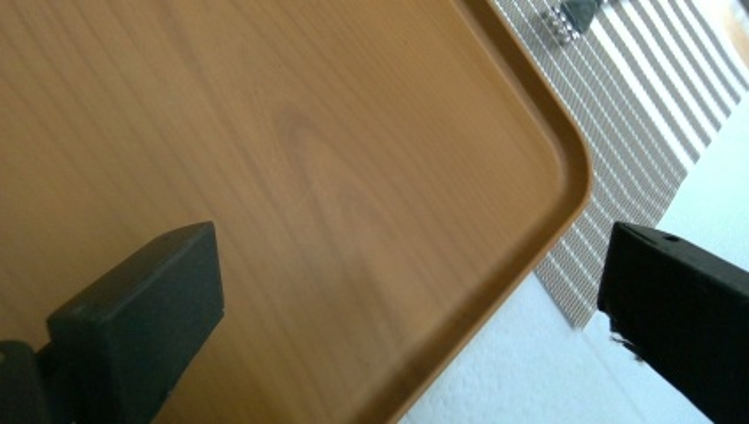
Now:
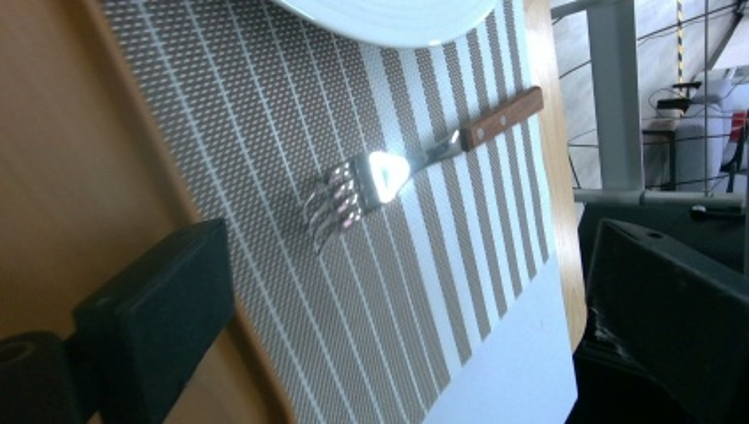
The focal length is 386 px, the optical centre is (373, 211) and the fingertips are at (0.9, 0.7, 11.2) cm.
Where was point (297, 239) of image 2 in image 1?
[537, 50]
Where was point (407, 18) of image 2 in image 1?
out of view
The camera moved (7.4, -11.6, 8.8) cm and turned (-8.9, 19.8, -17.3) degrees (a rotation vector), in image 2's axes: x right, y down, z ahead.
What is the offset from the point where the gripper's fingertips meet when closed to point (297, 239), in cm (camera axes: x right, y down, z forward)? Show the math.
In image 1: (537, 50)
Lens distortion: small
Without the rotation = (537, 50) rotated by (8.9, -19.8, 17.3) degrees = (449, 32)
Disparity in y = 32 - 239 = -207 px
Pixels from centre = 32 - 211 = -179 px
Depth = (focal length * move down - pixels from centre * move ahead) / disparity = (386 * (-11.6) - (-179) * 8.8) / (-207) = (-4477.6 - (-1575.2)) / (-207) = -2902.4 / (-207) = 14.0 cm
Right of the camera = (x - centre x) * depth / focal length = (297 - 373) * 14.0 / 386 = -2.8 cm
Down from the camera = (y - centre y) * depth / focal length = (239 - 211) * 14.0 / 386 = 1.0 cm
From the fingertips = (right, down, depth) - fingertips = (-2.8, 1.0, 14.0) - (0.9, 0.7, 11.2) = (-3.7, 0.3, 2.8) cm
Would closing now pinch that exact spot? no
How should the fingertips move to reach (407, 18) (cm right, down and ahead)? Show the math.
In image 1: out of view, so can't triangulate
Depth ≈ 12.5 cm
Right of the camera = (x - centre x) * depth / focal length = (407 - 373) * 12.5 / 386 = 1.1 cm
Down from the camera = (y - centre y) * depth / focal length = (18 - 211) * 12.5 / 386 = -6.2 cm
From the fingertips = (right, down, depth) - fingertips = (1.1, -6.2, 12.5) - (0.9, 0.7, 11.2) = (0.2, -6.9, 1.3) cm
Would closing now pinch that exact spot? no
